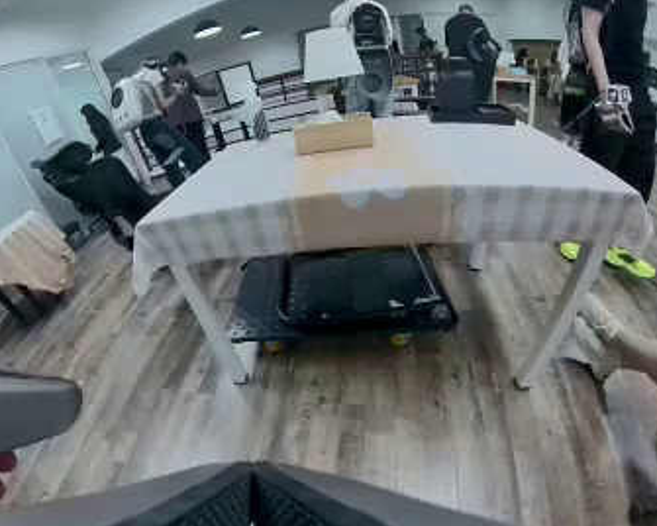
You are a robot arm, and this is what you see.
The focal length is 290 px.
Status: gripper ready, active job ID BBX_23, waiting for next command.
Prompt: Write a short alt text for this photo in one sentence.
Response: A wide-angle view of a busy indoor room with a cloth-covered table in the middle and several people around it.

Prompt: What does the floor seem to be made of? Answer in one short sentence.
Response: The floor seems to be made of wood or wood-look planks.

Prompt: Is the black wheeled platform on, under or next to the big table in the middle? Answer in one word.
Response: Under

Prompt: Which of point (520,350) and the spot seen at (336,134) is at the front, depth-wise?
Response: The spot seen at (336,134).

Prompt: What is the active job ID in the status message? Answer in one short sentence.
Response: The active job ID is BBX_23.

